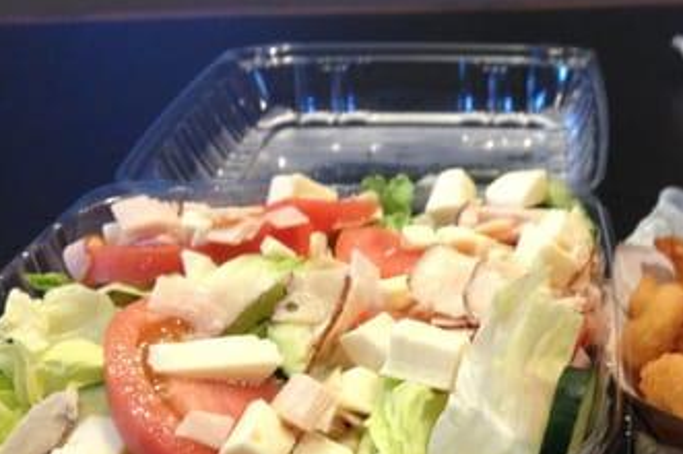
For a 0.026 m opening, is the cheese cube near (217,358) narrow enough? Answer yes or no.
yes
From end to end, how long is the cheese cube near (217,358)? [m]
0.041 m
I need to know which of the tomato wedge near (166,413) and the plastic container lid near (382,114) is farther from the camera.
the plastic container lid
